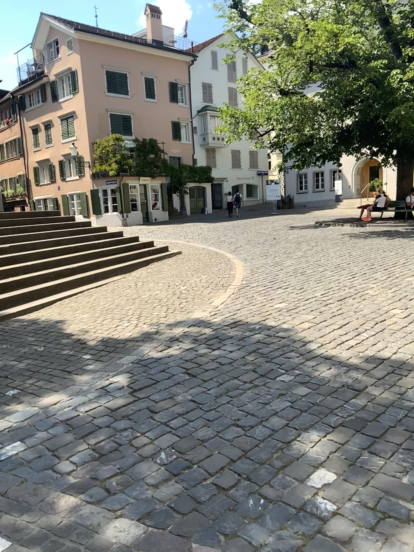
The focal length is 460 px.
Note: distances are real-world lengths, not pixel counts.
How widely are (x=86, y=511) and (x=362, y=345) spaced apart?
114 inches

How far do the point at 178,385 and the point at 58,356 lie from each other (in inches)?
60.7

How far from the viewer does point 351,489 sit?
230cm

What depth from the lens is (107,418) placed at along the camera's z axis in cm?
318

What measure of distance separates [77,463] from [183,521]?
815mm

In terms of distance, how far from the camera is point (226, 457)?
2641 mm

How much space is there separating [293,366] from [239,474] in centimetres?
155

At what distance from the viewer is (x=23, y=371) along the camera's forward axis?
13.8ft

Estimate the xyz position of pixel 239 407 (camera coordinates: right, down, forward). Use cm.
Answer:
(22, 93, 323)

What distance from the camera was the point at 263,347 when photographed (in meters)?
4.40

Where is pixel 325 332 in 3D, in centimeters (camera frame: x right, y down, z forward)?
(120, 59, 469)

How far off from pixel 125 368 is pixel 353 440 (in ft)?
6.90

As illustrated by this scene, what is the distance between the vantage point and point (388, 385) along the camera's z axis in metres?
3.42

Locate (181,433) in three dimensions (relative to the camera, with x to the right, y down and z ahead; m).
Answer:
(-0.17, 1.01, 2.93)

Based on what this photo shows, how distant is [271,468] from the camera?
8.25 feet

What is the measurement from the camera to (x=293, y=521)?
6.91 ft

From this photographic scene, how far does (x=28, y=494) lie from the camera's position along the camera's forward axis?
2391 millimetres
